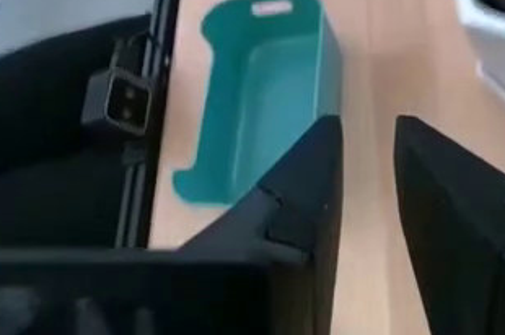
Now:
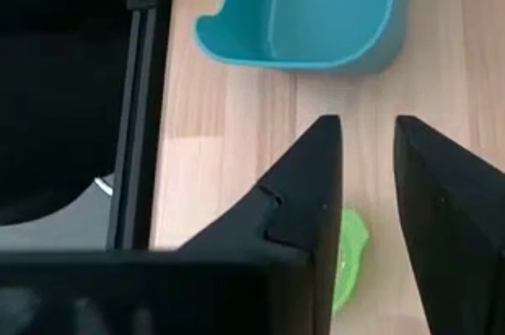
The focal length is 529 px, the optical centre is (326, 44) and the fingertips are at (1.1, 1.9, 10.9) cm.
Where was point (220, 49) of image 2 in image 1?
[193, 197]
